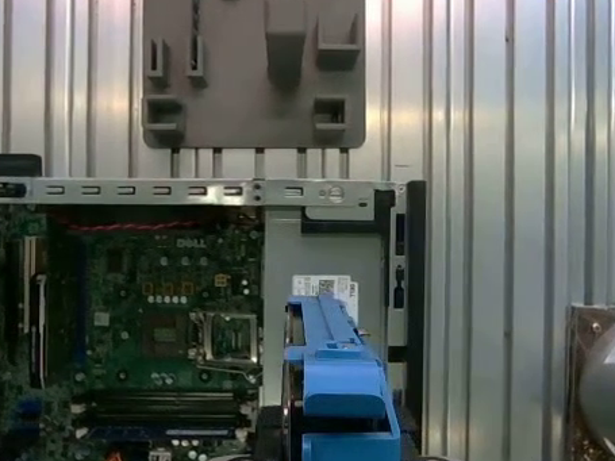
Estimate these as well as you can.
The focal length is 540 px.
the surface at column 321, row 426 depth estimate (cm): 12.4
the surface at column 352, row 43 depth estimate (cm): 46.8
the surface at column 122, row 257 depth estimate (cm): 48.5
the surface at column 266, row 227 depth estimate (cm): 34.9
